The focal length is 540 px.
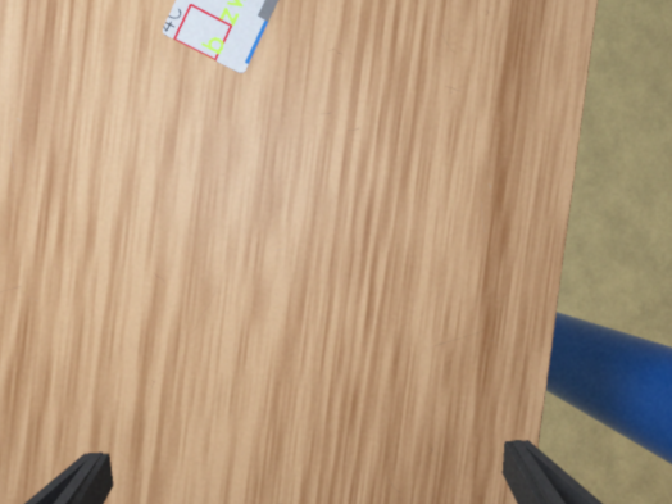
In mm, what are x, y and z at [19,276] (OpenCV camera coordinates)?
(-187, 14, 323)

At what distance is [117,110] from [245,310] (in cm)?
14.4

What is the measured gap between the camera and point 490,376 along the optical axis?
371 millimetres

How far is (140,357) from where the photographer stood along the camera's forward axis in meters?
0.34

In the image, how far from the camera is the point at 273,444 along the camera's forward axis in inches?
13.84

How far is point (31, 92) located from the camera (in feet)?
1.04

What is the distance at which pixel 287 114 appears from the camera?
0.34 metres

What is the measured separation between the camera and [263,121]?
1.110 feet

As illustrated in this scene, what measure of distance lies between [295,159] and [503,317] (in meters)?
0.17

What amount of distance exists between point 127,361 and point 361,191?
0.18 metres

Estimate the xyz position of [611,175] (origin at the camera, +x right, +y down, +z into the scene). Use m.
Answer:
(0.593, -0.166, 1.168)

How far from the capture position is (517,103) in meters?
0.36

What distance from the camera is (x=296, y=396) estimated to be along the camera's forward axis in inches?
13.86

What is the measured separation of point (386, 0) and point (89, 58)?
18.6cm

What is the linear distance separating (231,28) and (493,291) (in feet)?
0.78

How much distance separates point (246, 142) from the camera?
0.34 metres

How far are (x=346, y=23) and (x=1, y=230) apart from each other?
0.799 ft

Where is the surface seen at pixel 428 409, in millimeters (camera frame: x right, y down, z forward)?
(63, 106, 366)
